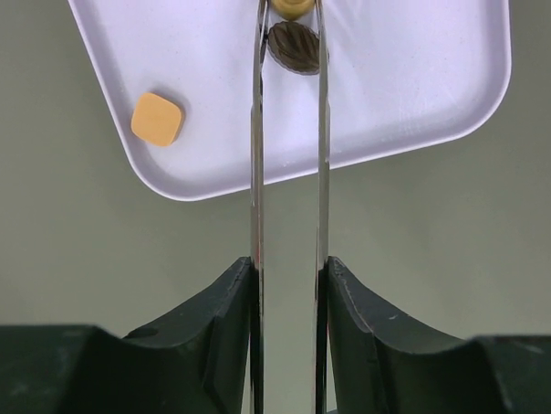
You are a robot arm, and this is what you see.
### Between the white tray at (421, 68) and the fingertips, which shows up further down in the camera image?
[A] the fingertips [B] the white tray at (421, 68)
A

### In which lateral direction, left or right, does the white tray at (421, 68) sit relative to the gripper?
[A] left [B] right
B

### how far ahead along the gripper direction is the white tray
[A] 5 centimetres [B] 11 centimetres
B

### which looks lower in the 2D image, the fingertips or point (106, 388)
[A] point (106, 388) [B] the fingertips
A

